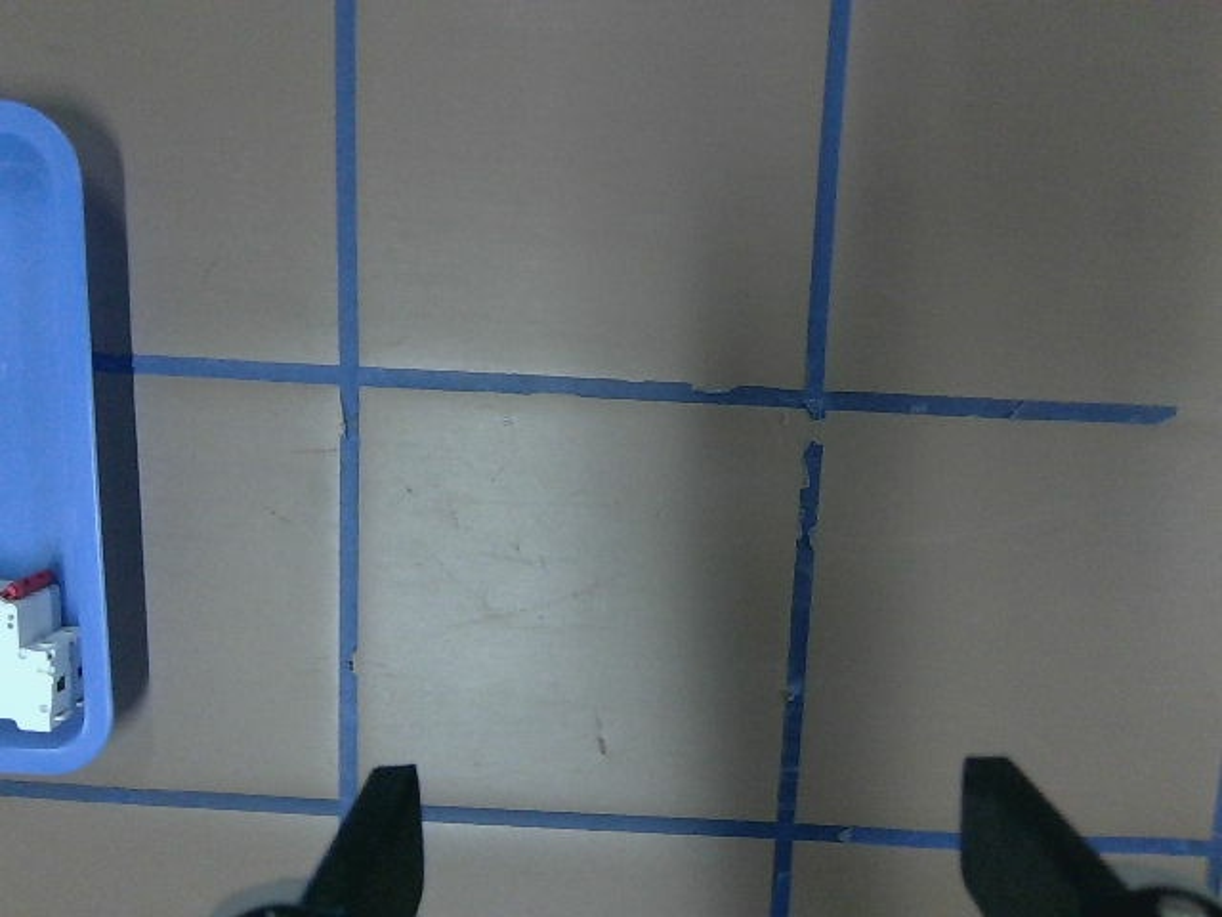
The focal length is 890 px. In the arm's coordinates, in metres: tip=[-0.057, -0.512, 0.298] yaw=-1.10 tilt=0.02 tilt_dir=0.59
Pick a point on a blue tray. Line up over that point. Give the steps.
Blue tray: pixel (48, 453)
Where the gripper would land: (645, 514)
Offset right in the picture ≈ -0.310 m
Offset up in the picture ≈ 0.040 m
Picture right, in the arm's axes = (cos(yaw), sin(yaw)) = (cos(-1.10), sin(-1.10)) = (0.454, -0.891)
Picture up, in the arm's axes = (-sin(yaw), cos(yaw)) = (0.891, 0.454)
Move = offset right * picture right + offset up * picture up = -0.310 * (0.454, -0.891) + 0.040 * (0.891, 0.454) = (-0.105, 0.294) m
Target = tip + move = (-0.057, -0.512) + (-0.105, 0.294) = (-0.162, -0.218) m
Distance to move = sqrt((-0.105)^2 + 0.294^2) = 0.312 m
Lined up before moving (within 0.02 m)? 0.312 >= 0.02, so no
